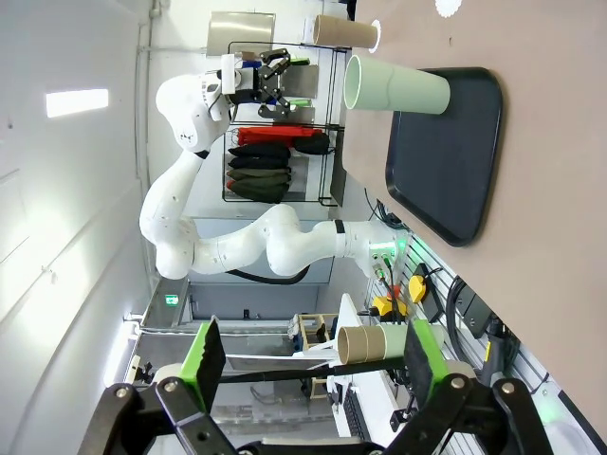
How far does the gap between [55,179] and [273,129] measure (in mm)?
2576

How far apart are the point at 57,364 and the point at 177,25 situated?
3.925 metres

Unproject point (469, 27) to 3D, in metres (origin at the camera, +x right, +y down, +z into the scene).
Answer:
(0.248, -0.314, 0.412)

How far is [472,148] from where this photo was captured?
44.3 cm

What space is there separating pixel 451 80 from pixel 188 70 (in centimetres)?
407.9

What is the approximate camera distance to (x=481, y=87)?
0.407m

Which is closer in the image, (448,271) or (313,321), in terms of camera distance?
(448,271)

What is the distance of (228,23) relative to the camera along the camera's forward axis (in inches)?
140.61

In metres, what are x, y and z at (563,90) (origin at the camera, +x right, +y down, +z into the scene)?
(0.272, -0.152, 0.264)

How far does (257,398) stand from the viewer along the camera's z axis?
10.698 ft

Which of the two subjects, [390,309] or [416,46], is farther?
[390,309]

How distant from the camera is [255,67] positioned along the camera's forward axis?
641mm

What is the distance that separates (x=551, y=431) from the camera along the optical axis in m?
0.356

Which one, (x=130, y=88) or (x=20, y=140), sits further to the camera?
(x=130, y=88)

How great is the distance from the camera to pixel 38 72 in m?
1.699

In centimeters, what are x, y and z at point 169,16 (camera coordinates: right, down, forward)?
(-168.1, -269.4, 340.1)

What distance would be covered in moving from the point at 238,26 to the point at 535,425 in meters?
4.482

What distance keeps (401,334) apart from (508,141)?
1.668 feet

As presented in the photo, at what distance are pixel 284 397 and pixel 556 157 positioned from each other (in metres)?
3.534

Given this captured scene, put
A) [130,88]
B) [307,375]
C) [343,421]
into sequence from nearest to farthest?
[307,375] < [343,421] < [130,88]

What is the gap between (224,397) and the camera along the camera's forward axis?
10.566 feet

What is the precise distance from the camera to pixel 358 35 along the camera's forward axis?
771 mm

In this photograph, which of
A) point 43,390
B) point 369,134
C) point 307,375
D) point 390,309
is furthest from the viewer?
point 43,390
